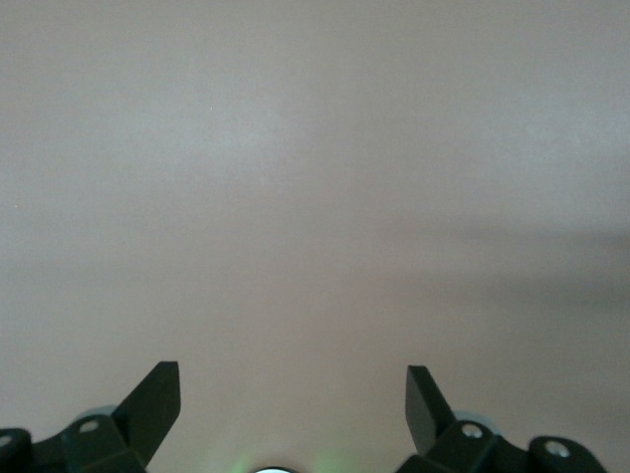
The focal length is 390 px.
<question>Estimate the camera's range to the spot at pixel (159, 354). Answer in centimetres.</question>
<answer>around 67.7 cm</answer>
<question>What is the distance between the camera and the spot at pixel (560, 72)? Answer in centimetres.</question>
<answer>around 56.3 cm</answer>
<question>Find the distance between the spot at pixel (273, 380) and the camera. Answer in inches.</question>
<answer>around 26.3 in</answer>
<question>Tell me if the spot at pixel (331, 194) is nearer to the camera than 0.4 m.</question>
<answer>no</answer>
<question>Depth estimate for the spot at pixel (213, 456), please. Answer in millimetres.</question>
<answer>around 700 mm</answer>
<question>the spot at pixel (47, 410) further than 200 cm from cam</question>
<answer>no</answer>
